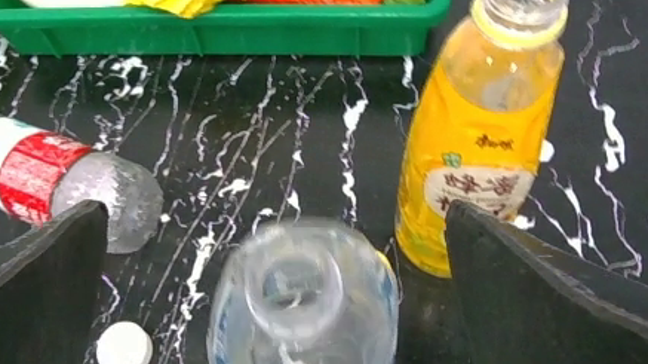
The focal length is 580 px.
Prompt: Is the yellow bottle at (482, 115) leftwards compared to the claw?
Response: nope

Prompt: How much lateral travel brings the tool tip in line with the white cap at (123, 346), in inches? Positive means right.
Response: -3.8

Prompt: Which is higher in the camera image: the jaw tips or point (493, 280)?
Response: the jaw tips

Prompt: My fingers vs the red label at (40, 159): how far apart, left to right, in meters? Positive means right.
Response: -0.153

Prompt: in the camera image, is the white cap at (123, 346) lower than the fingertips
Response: yep

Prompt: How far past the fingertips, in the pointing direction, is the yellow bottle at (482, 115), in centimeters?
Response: 7.0

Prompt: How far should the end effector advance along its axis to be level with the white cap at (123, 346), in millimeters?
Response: 51

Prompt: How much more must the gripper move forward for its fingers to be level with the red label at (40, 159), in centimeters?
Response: 14.8

